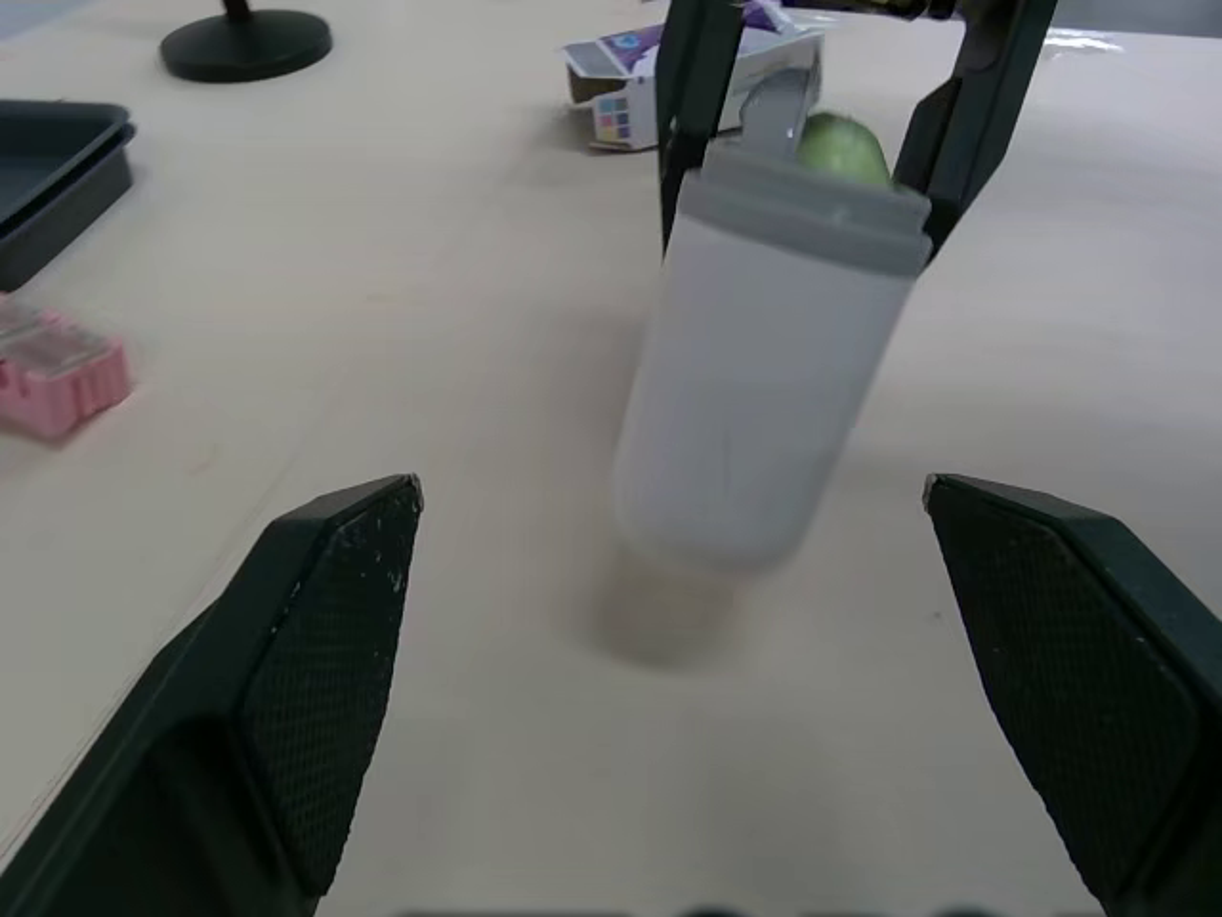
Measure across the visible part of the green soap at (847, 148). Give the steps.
True size ≈ 1.5 cm
Edge pixels: (804, 135), (884, 159)
Apparent size = √((884 − 804)² + (159 − 135)²) = 84 px
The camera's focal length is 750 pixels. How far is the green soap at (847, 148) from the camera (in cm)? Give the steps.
Distance = focal length × true size / apparent size = 750 × 1.5 / 84 = 13.4 cm
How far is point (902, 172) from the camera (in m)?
0.156
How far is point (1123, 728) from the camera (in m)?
0.064
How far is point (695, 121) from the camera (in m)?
0.159
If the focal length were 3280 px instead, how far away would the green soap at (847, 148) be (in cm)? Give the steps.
Distance = focal length × true size / apparent size = 3280 × 1.5 / 84 = 58.6 cm
